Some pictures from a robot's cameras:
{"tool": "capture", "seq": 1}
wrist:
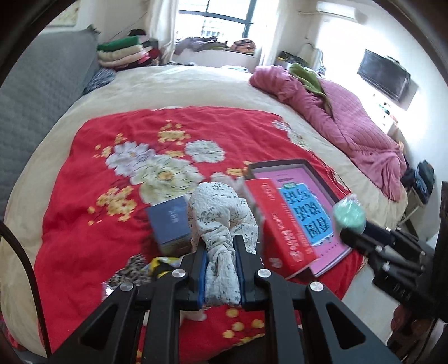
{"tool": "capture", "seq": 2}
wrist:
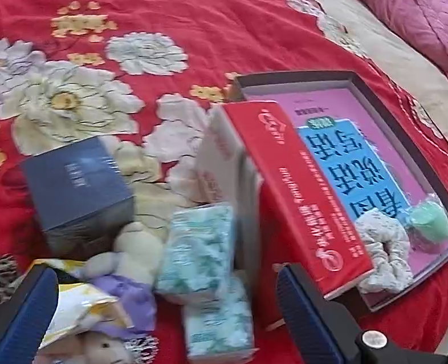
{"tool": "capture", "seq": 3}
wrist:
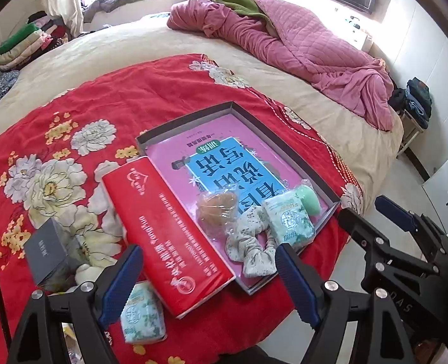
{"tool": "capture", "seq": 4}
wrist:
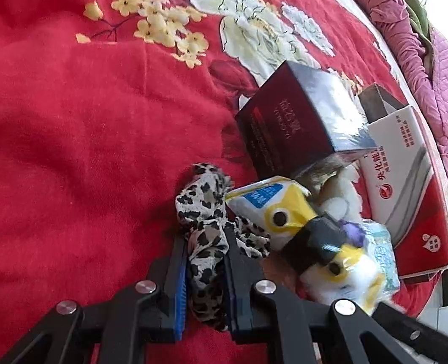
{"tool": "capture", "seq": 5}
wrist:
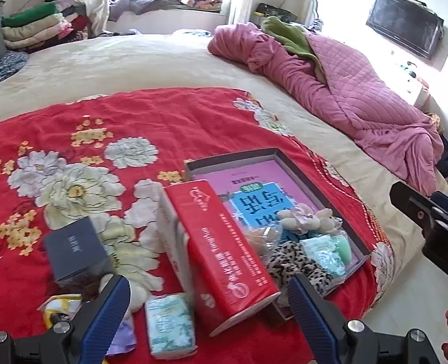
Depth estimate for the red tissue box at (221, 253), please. roughly 0.245 meters
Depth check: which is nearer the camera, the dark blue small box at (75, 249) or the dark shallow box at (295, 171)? the dark blue small box
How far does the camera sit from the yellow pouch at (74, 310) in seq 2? roughly 0.176 meters
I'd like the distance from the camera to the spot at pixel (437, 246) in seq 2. roughly 0.372 meters
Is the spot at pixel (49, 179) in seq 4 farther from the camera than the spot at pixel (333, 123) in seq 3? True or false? false
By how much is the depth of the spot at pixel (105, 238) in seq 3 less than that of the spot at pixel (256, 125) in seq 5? 0.396 meters
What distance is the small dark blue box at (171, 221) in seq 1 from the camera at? roughly 0.257 meters
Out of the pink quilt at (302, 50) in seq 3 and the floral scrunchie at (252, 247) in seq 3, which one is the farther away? the pink quilt
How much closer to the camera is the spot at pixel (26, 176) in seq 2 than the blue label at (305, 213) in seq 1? 0.147 meters
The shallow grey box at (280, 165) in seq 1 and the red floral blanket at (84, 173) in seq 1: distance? roughly 0.540 meters
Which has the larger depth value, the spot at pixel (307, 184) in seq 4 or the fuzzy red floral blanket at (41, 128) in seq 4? the spot at pixel (307, 184) in seq 4
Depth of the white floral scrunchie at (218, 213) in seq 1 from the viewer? roughly 0.115 meters
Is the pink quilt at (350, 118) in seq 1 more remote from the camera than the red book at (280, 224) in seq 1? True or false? true
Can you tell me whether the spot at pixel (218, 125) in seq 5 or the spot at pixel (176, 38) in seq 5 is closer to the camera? the spot at pixel (218, 125) in seq 5
